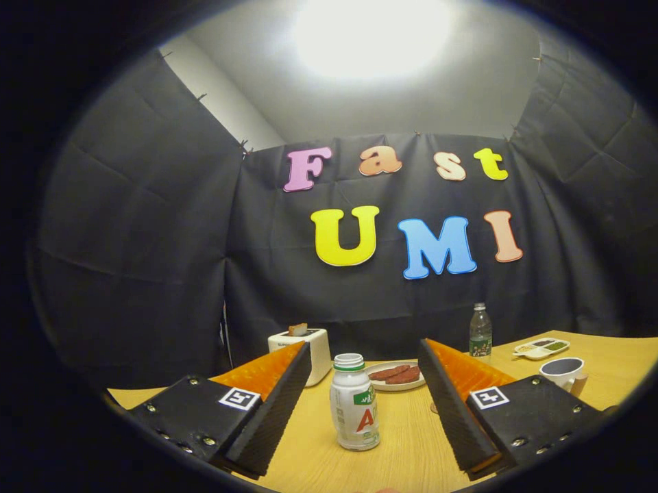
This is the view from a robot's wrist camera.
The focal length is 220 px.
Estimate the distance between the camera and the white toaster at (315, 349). 55.5 centimetres
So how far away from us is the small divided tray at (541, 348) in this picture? 37.5 centimetres
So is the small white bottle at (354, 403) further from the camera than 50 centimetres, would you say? No
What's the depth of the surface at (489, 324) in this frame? 44.7 centimetres
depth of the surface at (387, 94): 153.3 centimetres
